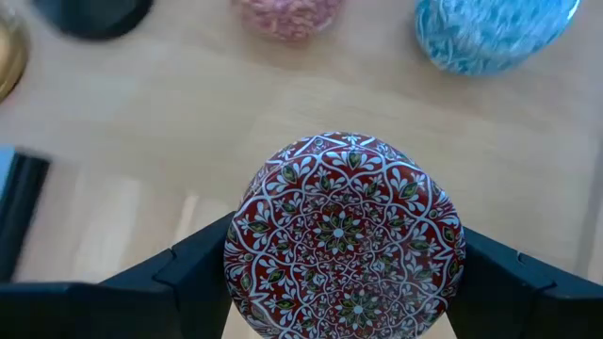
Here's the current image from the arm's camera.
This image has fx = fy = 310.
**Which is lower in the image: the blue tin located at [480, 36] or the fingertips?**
the fingertips

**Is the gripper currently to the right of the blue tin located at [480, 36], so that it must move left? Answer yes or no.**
no

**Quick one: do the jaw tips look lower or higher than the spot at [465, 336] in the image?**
higher

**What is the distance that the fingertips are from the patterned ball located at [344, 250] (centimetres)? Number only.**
3.5

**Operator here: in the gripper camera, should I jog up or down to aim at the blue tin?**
up

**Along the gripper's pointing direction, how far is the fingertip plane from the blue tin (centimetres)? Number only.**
4.0

